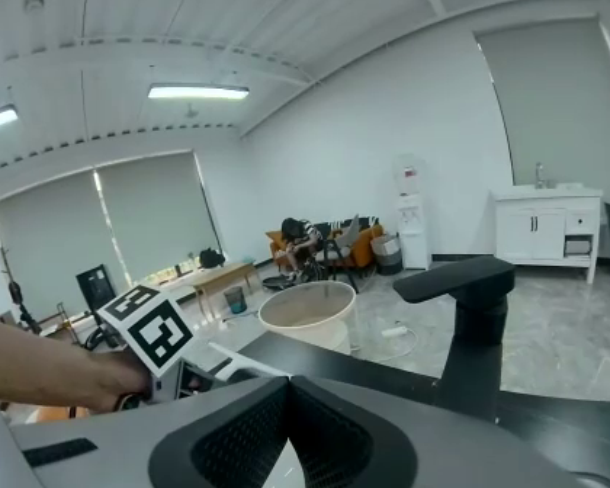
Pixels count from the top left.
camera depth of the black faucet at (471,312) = 0.15 m
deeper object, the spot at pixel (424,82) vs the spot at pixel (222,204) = the spot at pixel (222,204)
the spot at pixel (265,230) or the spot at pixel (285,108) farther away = the spot at pixel (265,230)
